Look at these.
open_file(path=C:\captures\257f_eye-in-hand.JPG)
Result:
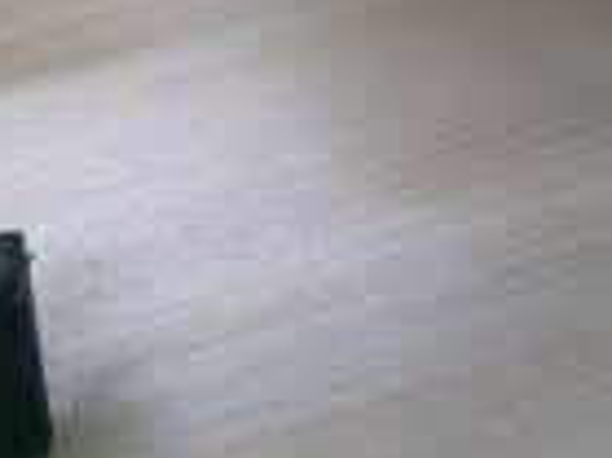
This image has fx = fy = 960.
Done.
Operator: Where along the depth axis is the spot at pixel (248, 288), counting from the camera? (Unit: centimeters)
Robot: 10.6 cm
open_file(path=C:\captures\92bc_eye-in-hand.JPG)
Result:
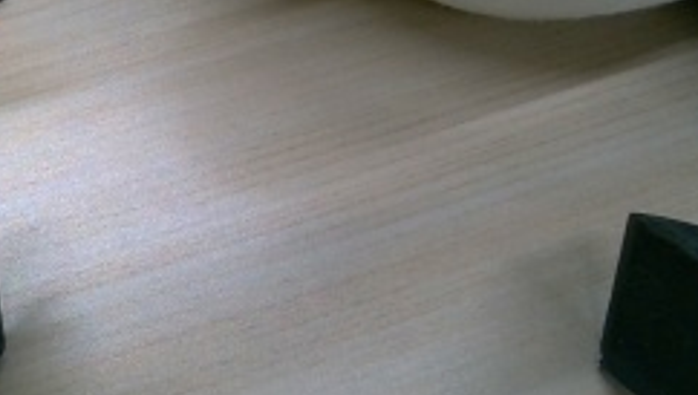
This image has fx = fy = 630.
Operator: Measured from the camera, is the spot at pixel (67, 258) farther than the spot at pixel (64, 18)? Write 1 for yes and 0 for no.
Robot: 0
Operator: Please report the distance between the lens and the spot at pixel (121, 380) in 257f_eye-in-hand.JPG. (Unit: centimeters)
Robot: 10.3 cm
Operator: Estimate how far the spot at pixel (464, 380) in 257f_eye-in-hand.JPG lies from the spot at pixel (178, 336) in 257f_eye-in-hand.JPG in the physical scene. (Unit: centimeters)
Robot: 3.1 cm
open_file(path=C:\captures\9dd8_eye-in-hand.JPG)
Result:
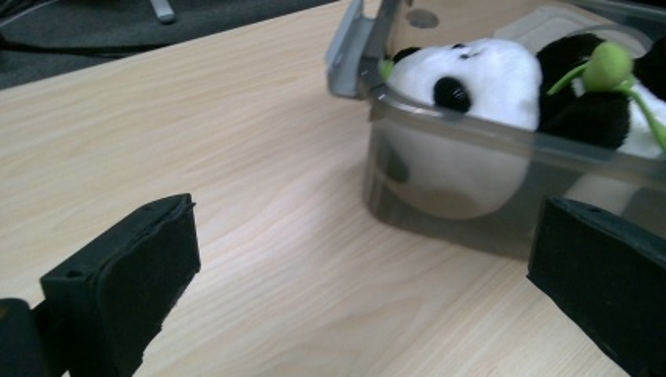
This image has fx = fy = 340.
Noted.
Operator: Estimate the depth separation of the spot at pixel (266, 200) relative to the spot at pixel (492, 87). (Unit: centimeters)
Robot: 7.8 cm
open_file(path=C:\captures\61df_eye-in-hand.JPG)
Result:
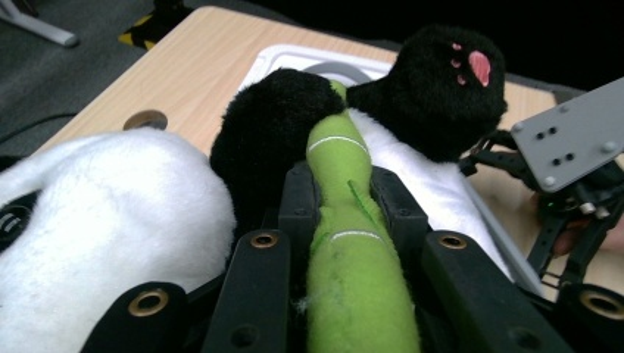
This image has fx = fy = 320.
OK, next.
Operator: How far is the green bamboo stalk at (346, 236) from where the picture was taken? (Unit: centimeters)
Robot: 7.5 cm
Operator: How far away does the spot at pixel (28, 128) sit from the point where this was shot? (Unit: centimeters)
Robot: 116.4 cm
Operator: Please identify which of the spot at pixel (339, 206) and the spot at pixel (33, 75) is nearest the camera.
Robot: the spot at pixel (339, 206)
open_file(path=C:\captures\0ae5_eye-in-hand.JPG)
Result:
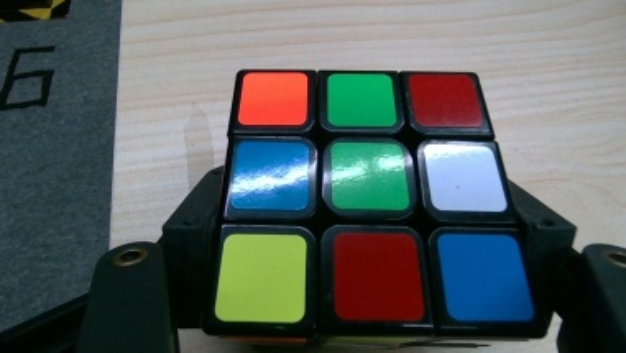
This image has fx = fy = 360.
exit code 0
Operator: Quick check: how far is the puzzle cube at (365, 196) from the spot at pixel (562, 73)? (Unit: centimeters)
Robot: 15.5 cm
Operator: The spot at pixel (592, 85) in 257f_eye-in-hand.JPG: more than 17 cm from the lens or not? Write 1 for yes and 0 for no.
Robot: 0
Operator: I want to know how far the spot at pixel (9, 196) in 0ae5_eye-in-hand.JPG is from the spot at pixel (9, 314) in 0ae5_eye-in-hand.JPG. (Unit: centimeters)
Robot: 23.9 cm
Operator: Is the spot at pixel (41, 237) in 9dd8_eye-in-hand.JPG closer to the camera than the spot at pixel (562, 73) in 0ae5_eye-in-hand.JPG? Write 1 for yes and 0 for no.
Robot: 0
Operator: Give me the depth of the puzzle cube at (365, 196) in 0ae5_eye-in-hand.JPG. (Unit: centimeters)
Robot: 7.1 cm
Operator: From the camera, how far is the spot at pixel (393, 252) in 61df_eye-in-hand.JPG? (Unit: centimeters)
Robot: 7.5 cm
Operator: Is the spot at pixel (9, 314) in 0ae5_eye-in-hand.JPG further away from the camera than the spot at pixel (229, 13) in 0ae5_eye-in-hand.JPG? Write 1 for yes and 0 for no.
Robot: 1
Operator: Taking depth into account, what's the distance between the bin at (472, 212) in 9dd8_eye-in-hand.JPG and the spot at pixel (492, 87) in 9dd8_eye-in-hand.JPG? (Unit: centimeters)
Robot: 8.0 cm
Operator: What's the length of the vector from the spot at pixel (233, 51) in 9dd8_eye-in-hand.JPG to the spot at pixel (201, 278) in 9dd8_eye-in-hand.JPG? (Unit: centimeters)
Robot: 26.2 cm
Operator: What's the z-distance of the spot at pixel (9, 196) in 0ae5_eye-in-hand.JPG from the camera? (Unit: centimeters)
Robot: 74.7 cm
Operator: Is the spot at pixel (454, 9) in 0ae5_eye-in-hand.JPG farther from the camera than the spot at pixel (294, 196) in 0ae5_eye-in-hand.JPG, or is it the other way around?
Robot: the spot at pixel (454, 9) in 0ae5_eye-in-hand.JPG
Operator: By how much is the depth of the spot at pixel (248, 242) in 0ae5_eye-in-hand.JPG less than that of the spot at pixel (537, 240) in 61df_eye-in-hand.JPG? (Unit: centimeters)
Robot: 17.2 cm
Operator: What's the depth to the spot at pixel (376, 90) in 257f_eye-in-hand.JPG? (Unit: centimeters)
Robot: 11.5 cm
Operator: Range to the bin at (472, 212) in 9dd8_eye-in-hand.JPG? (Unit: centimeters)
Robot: 22.4 cm
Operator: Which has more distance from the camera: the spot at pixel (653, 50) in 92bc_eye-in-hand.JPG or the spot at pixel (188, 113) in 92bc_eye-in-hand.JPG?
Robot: the spot at pixel (653, 50) in 92bc_eye-in-hand.JPG
